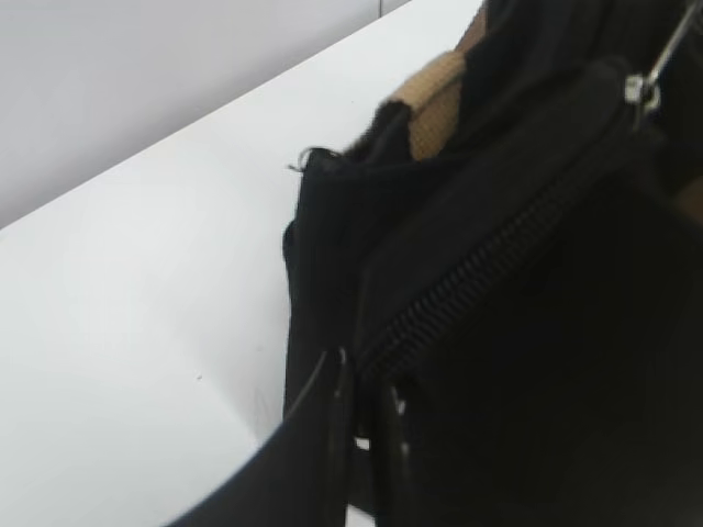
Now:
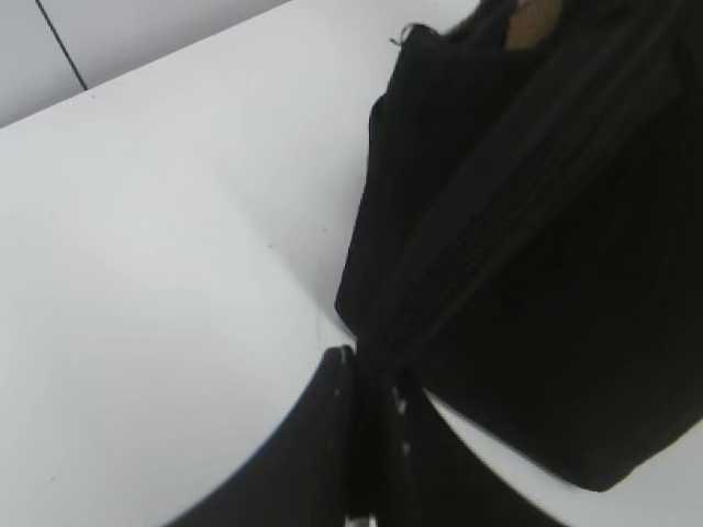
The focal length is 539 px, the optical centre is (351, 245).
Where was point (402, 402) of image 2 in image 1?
on the gripper
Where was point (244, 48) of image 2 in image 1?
[169, 168]
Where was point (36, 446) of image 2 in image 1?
out of view
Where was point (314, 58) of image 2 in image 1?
[243, 169]
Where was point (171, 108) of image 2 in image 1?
[95, 239]
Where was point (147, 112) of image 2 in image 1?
[69, 248]
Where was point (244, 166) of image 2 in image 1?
[177, 291]
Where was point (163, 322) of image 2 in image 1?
[92, 489]
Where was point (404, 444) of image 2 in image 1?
on the gripper
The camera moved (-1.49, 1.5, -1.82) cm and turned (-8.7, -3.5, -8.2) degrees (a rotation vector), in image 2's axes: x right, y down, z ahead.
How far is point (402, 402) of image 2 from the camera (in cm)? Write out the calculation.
In image 1: it moves with the camera, so can't triangulate
Depth by eye ≈ 9.2 cm
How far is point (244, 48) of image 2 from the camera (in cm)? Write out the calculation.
In image 1: (169, 168)
Lens distortion: small
Without the rotation = (169, 168) rotated by (8.7, 3.5, 8.2) degrees = (218, 61)
Disparity in x = 218 − 244 = -26 px
Pixels from centre = 218 − 351 = -133 px
Depth = (focal length × move right − pixels from centre × move ahead) ÷ disparity = (539 × (-1.49) − (-133) × (-1.82)) ÷ (-26) = (-803.11 − 242.06) ÷ (-26) = -1045.17 ÷ (-26) = 40.2 cm
